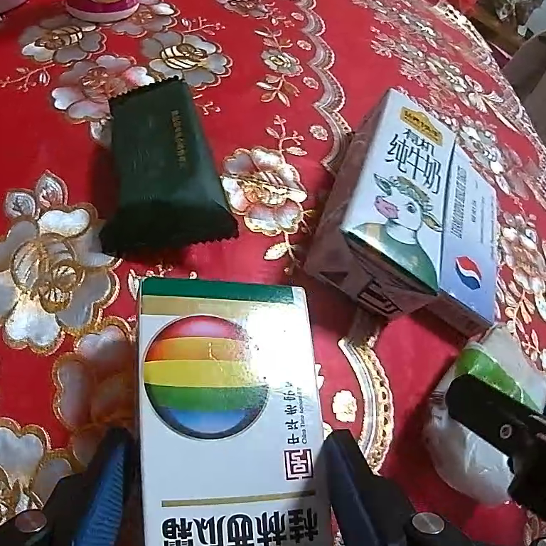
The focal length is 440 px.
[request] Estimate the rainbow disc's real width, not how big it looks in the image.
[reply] about 3.0 cm
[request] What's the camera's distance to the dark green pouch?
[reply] about 14.9 cm
